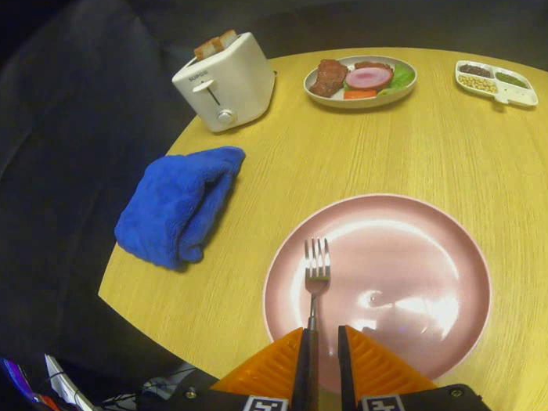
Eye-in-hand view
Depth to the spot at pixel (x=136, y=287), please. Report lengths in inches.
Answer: 12.9in
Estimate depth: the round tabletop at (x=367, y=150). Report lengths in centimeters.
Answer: 30.2cm
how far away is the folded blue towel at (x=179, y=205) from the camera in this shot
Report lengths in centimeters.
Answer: 27.5cm
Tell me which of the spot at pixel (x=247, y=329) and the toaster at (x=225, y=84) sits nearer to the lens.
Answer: the spot at pixel (x=247, y=329)
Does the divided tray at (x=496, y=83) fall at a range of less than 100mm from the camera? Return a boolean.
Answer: false
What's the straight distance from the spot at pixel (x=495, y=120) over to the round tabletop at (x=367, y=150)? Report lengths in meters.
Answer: 0.218m
